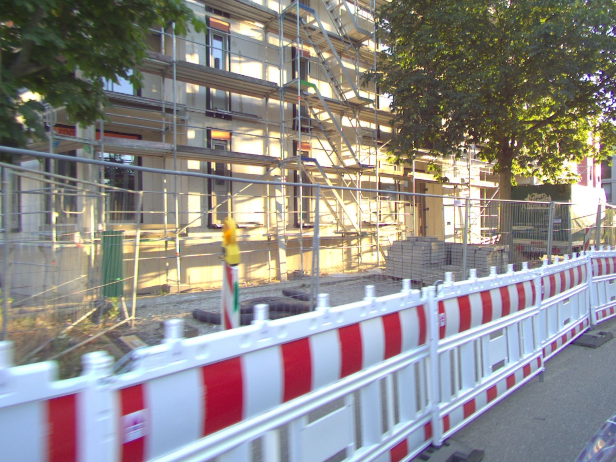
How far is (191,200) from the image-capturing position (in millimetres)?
10770

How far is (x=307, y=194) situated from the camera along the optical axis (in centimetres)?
1335

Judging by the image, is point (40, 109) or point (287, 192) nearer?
point (40, 109)

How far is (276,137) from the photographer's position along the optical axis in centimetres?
1250

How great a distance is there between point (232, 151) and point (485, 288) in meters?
6.93

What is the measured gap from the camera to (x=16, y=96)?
4410 mm

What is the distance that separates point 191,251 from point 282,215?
263cm

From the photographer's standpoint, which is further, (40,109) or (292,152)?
(292,152)

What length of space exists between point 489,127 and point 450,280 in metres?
6.43

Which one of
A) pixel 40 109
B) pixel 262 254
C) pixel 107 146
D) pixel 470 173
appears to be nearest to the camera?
pixel 40 109

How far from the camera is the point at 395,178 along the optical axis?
1628 centimetres

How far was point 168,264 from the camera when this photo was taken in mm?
10265

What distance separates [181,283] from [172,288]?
1.25ft

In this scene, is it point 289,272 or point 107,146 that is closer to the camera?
point 107,146

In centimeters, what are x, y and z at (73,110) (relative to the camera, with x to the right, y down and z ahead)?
(-357, -176, 596)

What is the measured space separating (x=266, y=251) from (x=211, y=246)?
1890 mm

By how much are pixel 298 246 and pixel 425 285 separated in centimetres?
461

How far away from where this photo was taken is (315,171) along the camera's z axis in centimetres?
1355

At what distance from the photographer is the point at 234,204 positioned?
38.2 feet

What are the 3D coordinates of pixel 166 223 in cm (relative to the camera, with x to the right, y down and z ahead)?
(-366, -18, 1021)

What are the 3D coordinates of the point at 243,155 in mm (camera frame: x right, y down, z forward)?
(-1705, -1931, 10471)

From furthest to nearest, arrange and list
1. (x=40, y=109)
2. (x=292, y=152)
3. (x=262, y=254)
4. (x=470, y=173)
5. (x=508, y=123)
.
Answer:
(x=470, y=173) → (x=292, y=152) → (x=262, y=254) → (x=508, y=123) → (x=40, y=109)

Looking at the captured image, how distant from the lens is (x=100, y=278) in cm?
949
